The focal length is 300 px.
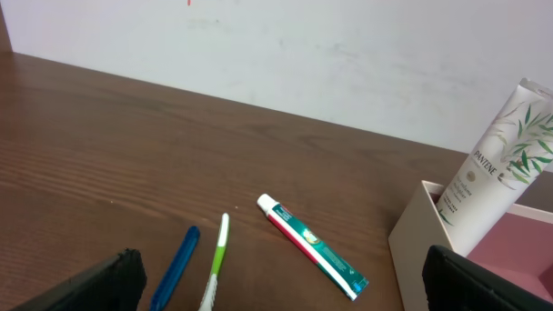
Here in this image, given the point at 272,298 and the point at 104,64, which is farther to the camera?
the point at 104,64

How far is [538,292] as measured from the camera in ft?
1.08

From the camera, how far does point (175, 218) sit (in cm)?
31.7

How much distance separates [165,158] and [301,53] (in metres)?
0.31

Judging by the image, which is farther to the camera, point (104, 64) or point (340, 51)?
point (104, 64)

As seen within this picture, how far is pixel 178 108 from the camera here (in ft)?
1.76

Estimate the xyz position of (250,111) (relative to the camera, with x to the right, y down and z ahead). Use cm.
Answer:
(-5.1, -8.7, 58.6)

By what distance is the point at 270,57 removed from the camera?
56.0 centimetres

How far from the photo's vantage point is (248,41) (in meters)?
0.55

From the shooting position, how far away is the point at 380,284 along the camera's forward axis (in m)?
0.30

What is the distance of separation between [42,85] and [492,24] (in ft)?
2.55

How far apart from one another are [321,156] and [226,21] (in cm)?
29.7

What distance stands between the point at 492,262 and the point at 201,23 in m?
0.57

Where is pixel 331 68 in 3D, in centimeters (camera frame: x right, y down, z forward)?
(10.4, -16.4, 56.0)

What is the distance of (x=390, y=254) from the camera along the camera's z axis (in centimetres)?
33.8

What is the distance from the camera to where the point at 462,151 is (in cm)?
63.1

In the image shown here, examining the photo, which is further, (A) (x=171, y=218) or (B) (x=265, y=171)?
(B) (x=265, y=171)

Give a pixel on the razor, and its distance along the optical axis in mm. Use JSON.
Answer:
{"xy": [177, 265], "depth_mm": 261}
